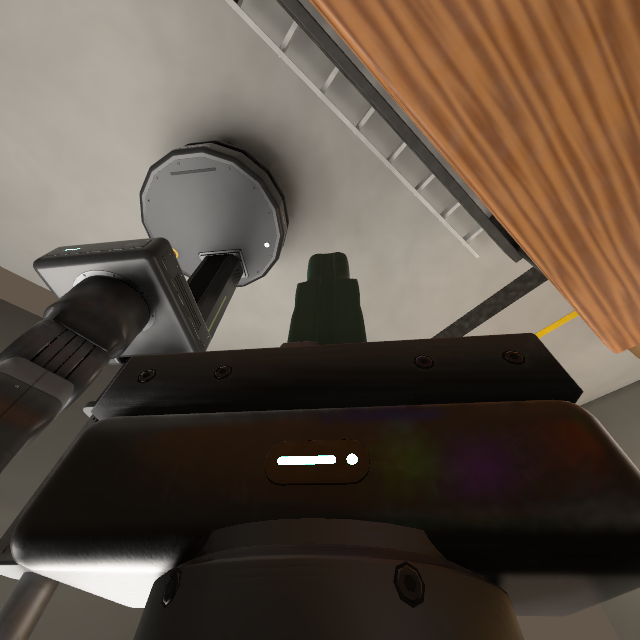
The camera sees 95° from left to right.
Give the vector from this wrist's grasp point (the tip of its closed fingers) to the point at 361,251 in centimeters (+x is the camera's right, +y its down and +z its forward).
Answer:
(20.2, -31.3, 128.9)

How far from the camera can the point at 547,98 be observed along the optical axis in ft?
1.469

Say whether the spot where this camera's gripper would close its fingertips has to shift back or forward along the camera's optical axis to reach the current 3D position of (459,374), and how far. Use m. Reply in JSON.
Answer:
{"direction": "back", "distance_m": 0.095}

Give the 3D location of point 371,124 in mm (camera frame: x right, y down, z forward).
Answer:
(200, -758, 1129)

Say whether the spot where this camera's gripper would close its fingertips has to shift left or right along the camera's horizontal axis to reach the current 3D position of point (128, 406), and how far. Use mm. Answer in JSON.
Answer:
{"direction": "left", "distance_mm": 51}

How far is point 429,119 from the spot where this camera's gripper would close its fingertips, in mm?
457

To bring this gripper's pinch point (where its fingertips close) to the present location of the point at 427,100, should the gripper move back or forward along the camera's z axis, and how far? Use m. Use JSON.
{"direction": "forward", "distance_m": 0.291}

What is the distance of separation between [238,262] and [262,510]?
1203 mm

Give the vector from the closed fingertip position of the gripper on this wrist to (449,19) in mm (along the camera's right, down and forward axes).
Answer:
(172, -383, 237)

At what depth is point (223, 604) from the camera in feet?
0.114

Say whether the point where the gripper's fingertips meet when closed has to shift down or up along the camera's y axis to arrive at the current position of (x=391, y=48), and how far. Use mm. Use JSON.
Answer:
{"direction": "up", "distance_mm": 361}

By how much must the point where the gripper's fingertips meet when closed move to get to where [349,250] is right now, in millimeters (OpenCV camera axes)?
(142, -318, 1288)

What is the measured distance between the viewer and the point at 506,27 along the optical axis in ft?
1.318

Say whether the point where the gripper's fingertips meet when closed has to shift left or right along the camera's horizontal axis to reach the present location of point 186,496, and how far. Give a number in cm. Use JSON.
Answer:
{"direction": "left", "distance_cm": 2.8}

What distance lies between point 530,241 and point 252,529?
721 millimetres

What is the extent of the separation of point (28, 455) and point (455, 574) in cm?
200.5

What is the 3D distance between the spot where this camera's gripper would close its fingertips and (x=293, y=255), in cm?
135.2

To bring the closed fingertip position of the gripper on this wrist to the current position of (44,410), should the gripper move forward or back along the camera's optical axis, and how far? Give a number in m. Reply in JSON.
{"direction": "forward", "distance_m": 0.201}

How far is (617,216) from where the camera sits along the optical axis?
553 mm

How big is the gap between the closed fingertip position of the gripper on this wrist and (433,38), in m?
0.471
